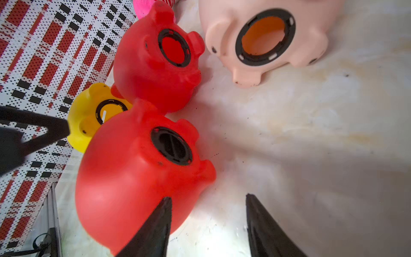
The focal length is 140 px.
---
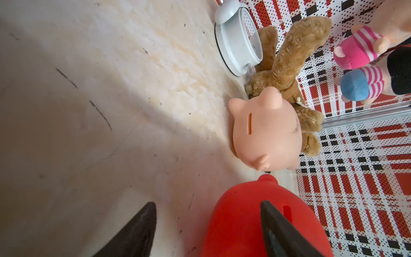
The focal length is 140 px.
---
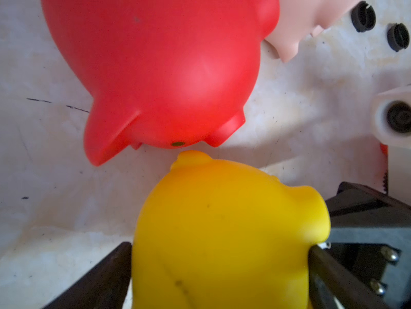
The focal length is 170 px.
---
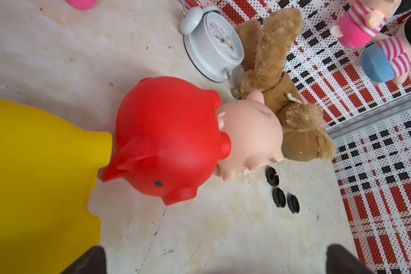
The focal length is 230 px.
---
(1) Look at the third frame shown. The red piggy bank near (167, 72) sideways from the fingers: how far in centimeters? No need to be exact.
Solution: Left: 2 cm
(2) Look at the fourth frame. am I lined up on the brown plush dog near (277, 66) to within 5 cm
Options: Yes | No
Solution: No
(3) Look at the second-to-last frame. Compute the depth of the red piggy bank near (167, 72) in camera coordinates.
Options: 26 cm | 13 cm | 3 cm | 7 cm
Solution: 7 cm
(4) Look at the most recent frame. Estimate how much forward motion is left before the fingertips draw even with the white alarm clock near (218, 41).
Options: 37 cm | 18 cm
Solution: 37 cm
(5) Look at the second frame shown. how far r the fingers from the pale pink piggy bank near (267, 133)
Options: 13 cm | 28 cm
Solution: 13 cm
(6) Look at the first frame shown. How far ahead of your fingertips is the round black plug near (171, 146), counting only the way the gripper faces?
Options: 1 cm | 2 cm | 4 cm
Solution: 4 cm
